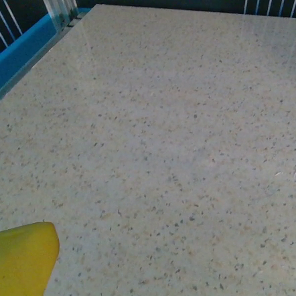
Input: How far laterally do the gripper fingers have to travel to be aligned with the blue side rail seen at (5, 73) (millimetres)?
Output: 272 mm to the left
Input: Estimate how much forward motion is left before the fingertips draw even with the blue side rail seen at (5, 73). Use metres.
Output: 0.318 m
